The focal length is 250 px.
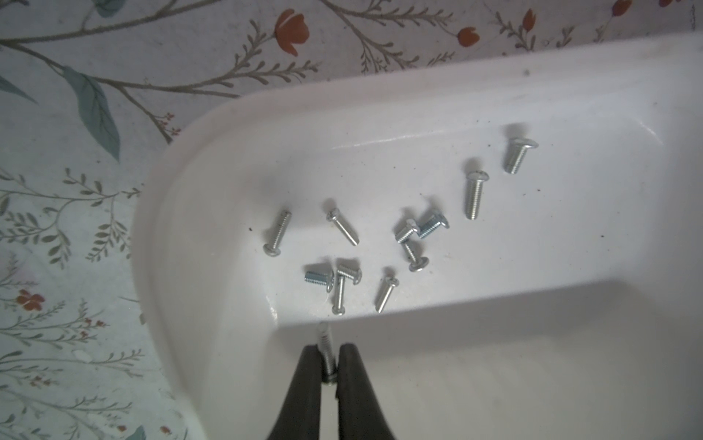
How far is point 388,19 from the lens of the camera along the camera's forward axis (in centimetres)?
10.9

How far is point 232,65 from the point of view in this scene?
11.4 cm

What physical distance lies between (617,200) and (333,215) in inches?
5.72

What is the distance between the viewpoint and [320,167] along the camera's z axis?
12.1 centimetres

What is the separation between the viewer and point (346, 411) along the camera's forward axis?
6.4 cm

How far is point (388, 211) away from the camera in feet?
0.424

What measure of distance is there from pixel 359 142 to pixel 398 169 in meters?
0.024

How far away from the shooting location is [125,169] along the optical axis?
0.125 meters

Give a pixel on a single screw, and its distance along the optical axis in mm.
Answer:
[324, 338], 97 mm

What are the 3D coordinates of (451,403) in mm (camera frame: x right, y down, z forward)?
(66, 99, 141)

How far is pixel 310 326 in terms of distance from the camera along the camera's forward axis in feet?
0.482

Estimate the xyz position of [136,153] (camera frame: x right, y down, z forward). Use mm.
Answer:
(-99, -31, 123)

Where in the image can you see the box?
(182, 198)

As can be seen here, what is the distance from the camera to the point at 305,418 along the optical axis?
61mm

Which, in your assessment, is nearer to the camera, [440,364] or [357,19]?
[357,19]

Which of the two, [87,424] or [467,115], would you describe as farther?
[87,424]

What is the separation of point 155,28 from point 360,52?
9.1 centimetres

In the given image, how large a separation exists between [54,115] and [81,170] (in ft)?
0.081

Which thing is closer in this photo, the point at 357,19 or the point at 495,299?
the point at 357,19
